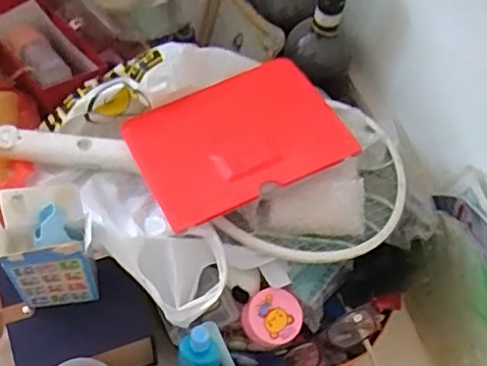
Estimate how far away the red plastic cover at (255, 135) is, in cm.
63.2
